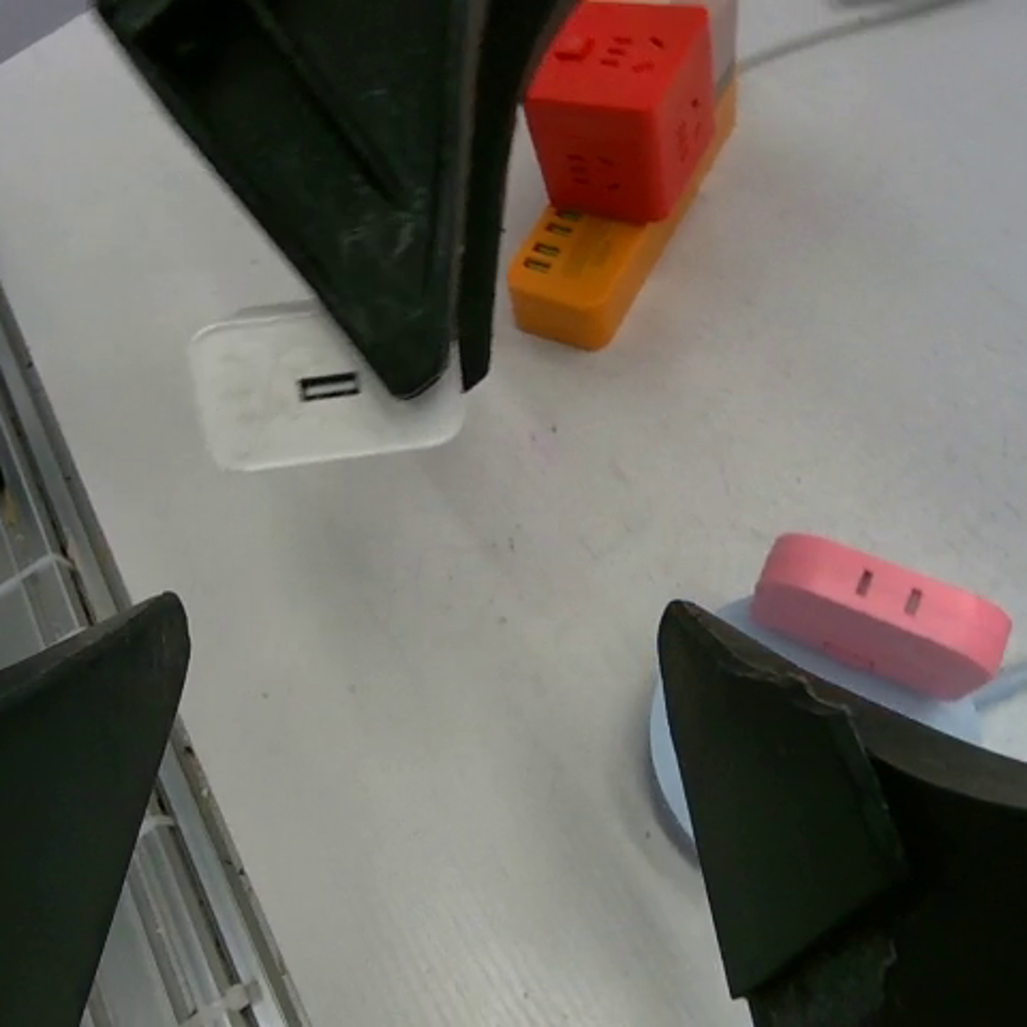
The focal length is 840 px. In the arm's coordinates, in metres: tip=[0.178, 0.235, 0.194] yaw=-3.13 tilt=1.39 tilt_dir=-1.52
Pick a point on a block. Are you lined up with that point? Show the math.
Block: pixel (619, 95)
Going straight down, the gripper lands at: (552, 800)
Error right in the image ≈ 0.051 m
Error up in the image ≈ 0.237 m
Image right, in the arm's axes = (cos(yaw), sin(yaw)) = (cos(-3.13), sin(-3.13)) = (-1.000, -0.012)
Image up, in the arm's axes = (-sin(yaw), cos(yaw)) = (0.012, -1.000)
Move = error right × image right + error up × image up = 0.051 × (-1.000, -0.012) + 0.237 × (0.012, -1.000) = (-0.048, -0.238) m
New position = tip + move = (0.178, 0.235) + (-0.048, -0.238) = (0.130, -0.003) m
Distance to move = √((-0.048)² + (-0.238)²) = 0.243 m
Lined up (within 0.02 m)? 0.243 ≥ 0.02, so no
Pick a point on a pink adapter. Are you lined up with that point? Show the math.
Pink adapter: pixel (910, 630)
Going straight down, the gripper lands at: (552, 800)
Error right in the image ≈ 0.106 m
Error up in the image ≈ 0.023 m
Image right, in the arm's axes = (cos(yaw), sin(yaw)) = (cos(-3.13), sin(-3.13)) = (-1.000, -0.012)
Image up, in the arm's axes = (-sin(yaw), cos(yaw)) = (0.012, -1.000)
Move = error right × image right + error up × image up = 0.106 × (-1.000, -0.012) + 0.023 × (0.012, -1.000) = (-0.106, -0.024) m
New position = tip + move = (0.178, 0.235) + (-0.106, -0.024) = (0.072, 0.211) m
Distance to move = √((-0.106)² + (-0.024)²) = 0.109 m
Lined up (within 0.02 m)? 0.109 ≥ 0.02, so no
